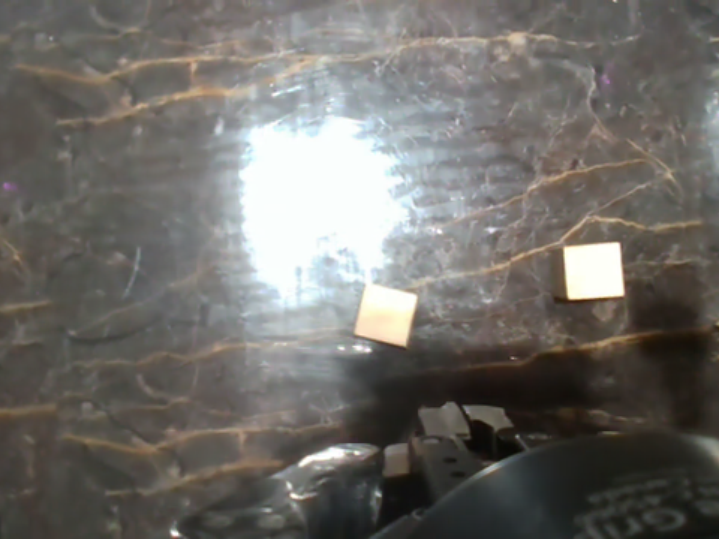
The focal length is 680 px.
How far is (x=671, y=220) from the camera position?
268 millimetres

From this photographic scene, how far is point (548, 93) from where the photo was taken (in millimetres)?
269

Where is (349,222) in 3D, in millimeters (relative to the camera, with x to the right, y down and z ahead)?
(-4, -19, 268)

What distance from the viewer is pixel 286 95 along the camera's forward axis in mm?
268

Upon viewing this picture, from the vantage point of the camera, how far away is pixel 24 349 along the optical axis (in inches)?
10.50

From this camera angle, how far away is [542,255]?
26.8 centimetres

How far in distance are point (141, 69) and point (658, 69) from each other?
0.203m

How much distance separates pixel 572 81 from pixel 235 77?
0.132 m

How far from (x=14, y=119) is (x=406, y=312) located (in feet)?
0.567

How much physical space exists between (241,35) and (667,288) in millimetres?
194

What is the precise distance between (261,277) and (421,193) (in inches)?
2.82

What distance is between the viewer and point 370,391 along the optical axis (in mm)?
267

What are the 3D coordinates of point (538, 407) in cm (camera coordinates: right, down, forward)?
(7.0, 5.4, 26.7)

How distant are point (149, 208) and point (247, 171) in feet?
0.138

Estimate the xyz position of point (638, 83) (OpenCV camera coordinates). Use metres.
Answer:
(0.109, -0.073, 0.269)

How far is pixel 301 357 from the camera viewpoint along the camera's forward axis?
26.7 cm

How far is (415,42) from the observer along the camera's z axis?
269 millimetres

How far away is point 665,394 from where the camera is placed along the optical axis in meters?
0.268
